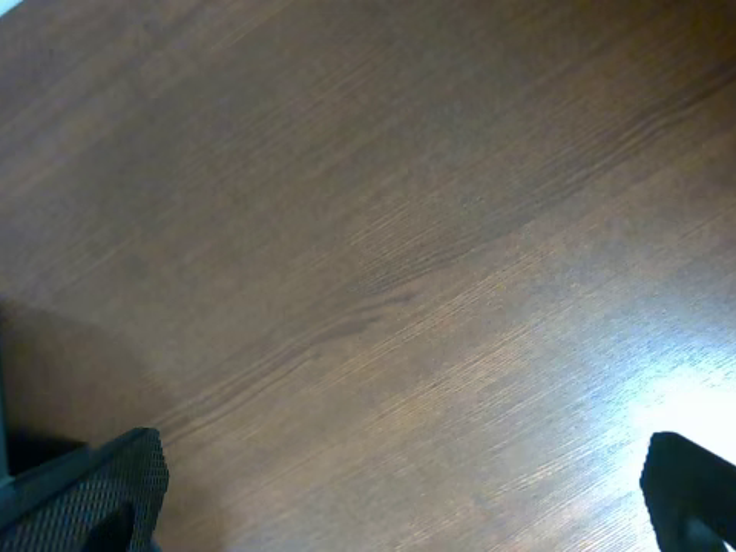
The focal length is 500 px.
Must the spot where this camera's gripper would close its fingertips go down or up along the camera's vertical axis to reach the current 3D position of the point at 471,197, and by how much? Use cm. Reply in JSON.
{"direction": "up", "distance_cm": 10.2}

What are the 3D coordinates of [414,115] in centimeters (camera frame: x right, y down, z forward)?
(4.1, -13.9, 42.9)

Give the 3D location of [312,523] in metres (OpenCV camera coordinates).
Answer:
(-0.048, 0.218, 0.442)

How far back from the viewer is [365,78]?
0.435 meters

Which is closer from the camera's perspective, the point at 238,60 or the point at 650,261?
the point at 650,261

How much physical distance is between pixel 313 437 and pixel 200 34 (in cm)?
37.5

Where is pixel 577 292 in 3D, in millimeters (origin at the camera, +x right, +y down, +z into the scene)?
(177, 14, 409)

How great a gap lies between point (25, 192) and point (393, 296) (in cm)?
35.6

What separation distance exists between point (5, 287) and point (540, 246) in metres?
0.489

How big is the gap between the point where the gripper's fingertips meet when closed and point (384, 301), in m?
0.338

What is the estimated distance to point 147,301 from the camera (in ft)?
1.522

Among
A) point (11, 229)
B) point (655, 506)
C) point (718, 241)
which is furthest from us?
point (11, 229)

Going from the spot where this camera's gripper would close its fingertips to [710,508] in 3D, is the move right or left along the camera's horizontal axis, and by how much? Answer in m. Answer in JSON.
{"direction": "right", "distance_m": 0.045}

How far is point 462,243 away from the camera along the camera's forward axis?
42.2 centimetres

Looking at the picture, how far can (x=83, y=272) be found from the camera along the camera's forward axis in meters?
0.473

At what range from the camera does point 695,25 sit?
1.295ft

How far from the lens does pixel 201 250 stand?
0.456 m

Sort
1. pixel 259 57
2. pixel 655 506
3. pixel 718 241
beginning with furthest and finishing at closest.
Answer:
pixel 259 57 > pixel 718 241 > pixel 655 506

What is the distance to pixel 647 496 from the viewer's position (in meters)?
0.091

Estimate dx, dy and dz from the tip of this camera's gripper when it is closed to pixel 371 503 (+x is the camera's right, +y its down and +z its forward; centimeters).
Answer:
(-0.3, 16.4, 34.0)

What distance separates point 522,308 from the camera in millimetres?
415

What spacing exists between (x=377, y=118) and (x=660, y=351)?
31.1 cm

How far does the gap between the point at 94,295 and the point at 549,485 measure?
1.440 feet

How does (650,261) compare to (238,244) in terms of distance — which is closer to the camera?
(650,261)

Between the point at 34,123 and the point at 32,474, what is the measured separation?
0.310 m

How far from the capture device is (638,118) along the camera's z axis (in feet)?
1.317

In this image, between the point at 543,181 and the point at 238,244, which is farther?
the point at 238,244
